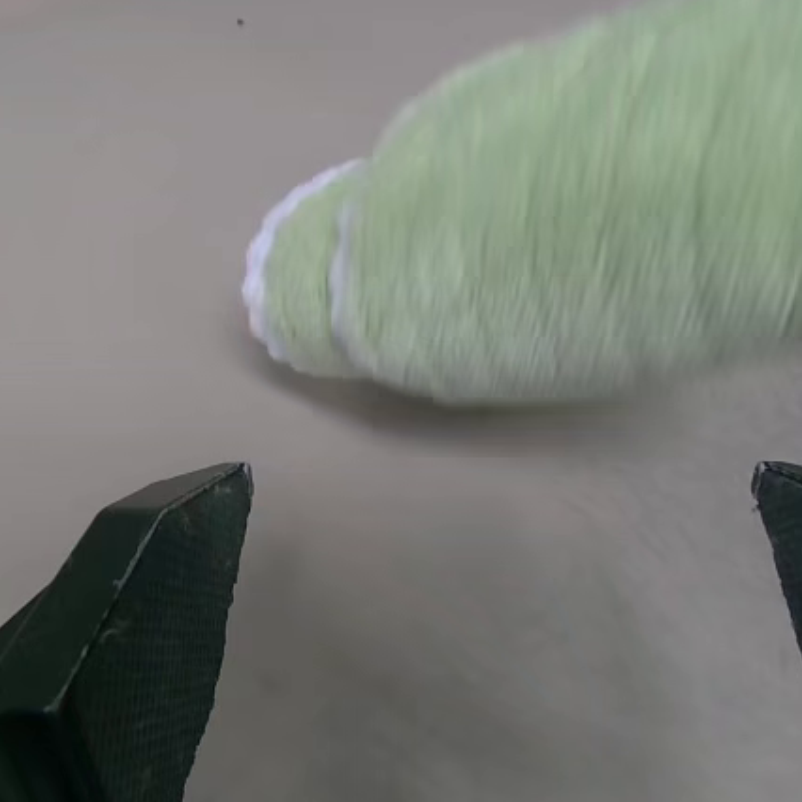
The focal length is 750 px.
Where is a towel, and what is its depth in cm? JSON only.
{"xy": [622, 202], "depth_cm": 11.7}
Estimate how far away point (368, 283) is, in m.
0.143
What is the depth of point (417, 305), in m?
0.138
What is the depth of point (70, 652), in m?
0.060
